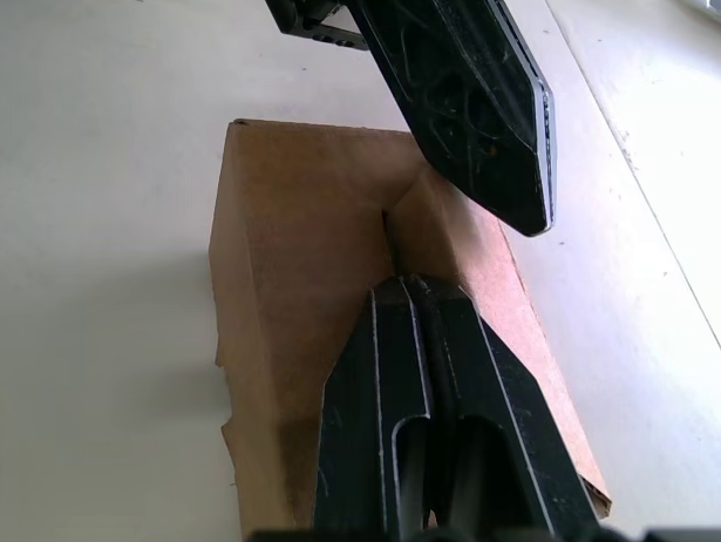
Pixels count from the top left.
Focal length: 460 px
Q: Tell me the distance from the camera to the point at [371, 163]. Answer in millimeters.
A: 115
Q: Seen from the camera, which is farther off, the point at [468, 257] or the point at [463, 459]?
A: point at [468, 257]
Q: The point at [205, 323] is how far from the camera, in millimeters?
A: 143
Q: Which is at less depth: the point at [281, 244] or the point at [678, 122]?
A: point at [281, 244]
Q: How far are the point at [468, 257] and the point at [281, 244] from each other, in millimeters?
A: 41
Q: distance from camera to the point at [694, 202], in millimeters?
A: 269
